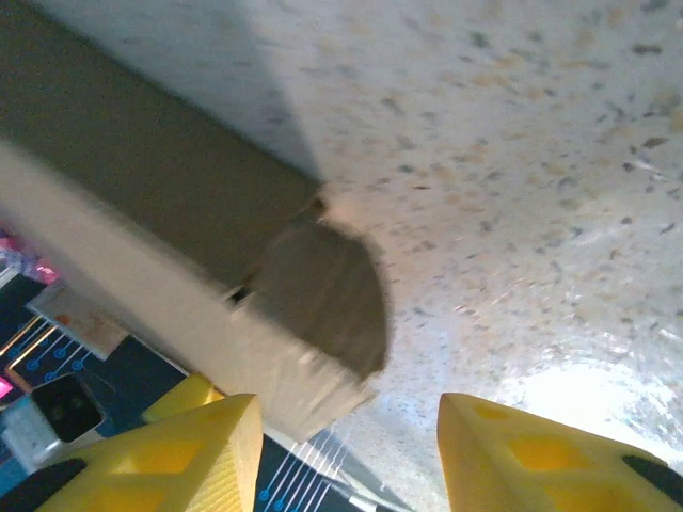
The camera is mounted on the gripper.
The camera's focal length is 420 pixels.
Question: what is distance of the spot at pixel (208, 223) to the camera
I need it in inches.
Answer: 4.0

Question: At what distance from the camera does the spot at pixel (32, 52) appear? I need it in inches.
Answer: 4.6

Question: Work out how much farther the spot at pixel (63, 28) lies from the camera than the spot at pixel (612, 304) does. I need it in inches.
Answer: 1.2

